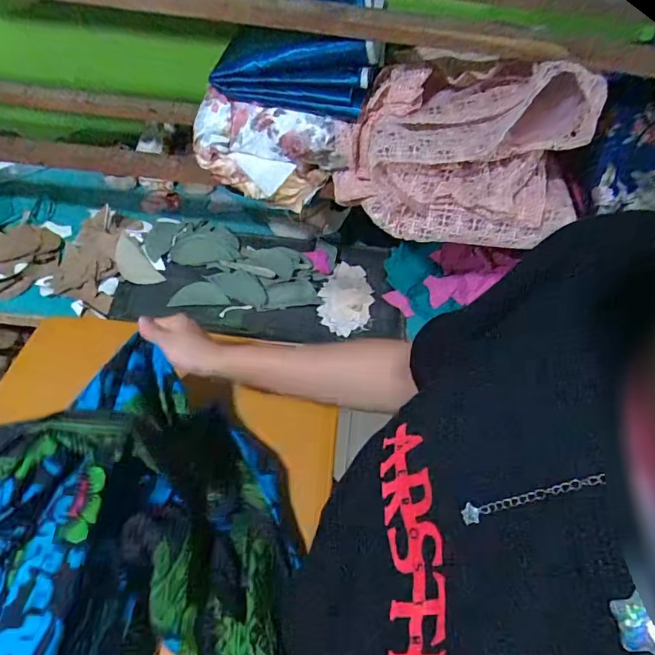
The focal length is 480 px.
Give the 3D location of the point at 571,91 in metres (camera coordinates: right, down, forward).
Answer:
(0.275, -0.266, 0.544)

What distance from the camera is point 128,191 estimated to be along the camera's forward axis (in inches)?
40.12

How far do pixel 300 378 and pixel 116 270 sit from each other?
54.3cm

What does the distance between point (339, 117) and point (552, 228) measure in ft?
1.051

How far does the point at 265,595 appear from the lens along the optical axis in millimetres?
492

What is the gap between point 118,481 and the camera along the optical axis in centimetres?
51.2

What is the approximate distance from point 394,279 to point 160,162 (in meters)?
0.457

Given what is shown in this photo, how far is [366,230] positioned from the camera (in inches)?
38.60

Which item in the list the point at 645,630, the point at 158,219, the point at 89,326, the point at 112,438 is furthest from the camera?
the point at 158,219

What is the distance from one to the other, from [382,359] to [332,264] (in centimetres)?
48.7

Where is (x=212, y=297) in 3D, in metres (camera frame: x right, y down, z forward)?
(-0.211, -0.056, 0.885)

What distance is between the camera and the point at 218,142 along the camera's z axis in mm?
637

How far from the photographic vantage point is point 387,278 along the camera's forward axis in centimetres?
92.4

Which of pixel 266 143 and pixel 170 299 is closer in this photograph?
pixel 266 143

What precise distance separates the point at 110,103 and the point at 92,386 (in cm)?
55.1

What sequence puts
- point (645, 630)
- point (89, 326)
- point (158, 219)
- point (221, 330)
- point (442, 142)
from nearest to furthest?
1. point (645, 630)
2. point (442, 142)
3. point (89, 326)
4. point (221, 330)
5. point (158, 219)

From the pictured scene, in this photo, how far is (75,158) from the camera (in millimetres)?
714

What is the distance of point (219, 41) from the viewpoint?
82.5cm

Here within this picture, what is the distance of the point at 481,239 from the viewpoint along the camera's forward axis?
0.667m

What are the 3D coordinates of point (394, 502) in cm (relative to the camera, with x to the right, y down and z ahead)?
(3.6, 9.3, 25.5)

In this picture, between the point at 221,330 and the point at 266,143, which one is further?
the point at 221,330

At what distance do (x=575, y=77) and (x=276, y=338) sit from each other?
56.7 centimetres

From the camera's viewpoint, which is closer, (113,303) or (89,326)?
(89,326)
